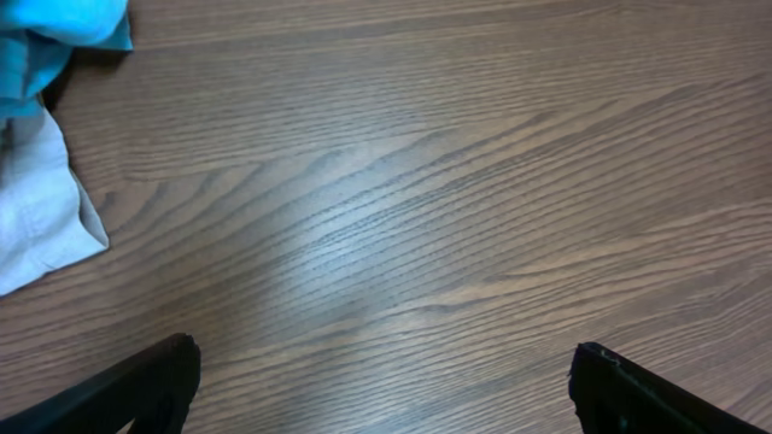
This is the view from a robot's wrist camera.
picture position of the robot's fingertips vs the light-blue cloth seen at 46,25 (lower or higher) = lower
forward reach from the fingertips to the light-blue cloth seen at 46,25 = 5.7 inches
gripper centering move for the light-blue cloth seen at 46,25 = left by 6.6 inches and up by 2.9 inches
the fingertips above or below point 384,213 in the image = below
